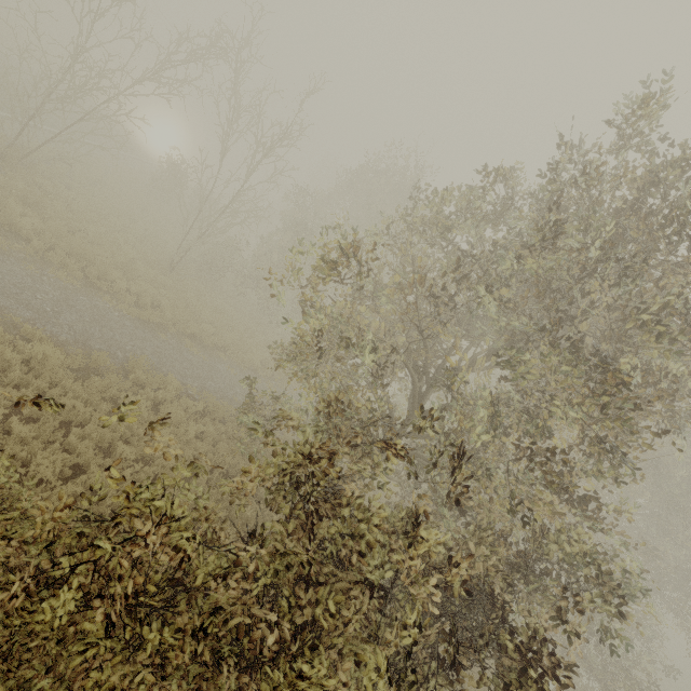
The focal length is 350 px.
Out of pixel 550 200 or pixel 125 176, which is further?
pixel 125 176

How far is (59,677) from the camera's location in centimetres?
342

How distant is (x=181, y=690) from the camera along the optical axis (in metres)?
3.84

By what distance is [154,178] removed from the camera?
23359 millimetres

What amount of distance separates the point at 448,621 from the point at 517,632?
92cm

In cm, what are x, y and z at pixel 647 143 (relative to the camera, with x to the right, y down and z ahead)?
(514, -345, 589)

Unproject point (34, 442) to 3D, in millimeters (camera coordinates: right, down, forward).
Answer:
(-6047, 1876, 6707)

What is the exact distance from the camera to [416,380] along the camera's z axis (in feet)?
28.7

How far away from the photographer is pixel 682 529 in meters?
14.8

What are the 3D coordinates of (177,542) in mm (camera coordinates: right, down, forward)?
(-1292, 1516, 2658)

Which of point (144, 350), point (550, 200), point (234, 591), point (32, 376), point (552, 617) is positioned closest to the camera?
point (234, 591)

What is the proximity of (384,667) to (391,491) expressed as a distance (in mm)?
2415

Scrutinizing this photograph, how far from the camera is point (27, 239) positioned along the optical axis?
11.3 meters

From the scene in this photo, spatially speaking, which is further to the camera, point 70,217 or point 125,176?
point 125,176

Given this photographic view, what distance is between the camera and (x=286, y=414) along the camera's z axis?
467 cm

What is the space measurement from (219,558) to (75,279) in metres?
12.0

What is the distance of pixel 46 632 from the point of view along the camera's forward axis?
2.79m

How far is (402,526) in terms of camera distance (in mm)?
5051

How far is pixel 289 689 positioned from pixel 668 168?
338 inches

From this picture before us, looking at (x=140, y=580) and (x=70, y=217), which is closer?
(x=140, y=580)

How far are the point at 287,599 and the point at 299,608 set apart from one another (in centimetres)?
16

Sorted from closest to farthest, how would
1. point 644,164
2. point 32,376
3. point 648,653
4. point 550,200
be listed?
1. point 644,164
2. point 550,200
3. point 32,376
4. point 648,653

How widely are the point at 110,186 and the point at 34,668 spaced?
22741 mm
